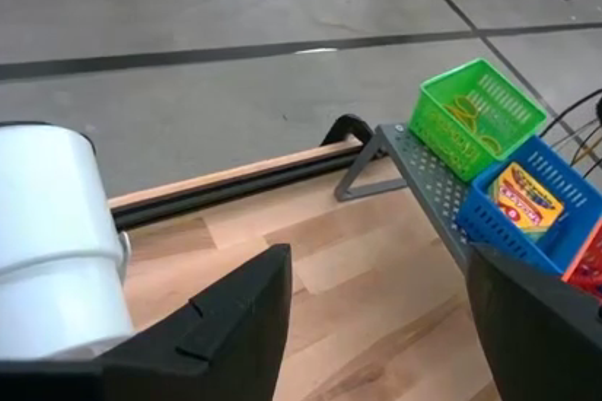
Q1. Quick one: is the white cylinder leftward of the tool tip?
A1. Yep

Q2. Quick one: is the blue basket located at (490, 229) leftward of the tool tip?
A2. Nope

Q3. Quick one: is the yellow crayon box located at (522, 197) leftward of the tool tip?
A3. Nope

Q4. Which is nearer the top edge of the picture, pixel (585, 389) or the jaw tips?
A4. The jaw tips

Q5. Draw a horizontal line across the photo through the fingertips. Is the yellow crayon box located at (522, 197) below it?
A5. Nope

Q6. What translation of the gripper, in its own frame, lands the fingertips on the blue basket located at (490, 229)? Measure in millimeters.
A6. 128 to the right / 139 down / 301 forward

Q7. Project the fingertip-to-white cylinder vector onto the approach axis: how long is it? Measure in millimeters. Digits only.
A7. 152

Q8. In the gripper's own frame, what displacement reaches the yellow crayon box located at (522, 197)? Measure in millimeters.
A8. 174 to the right / 127 down / 349 forward

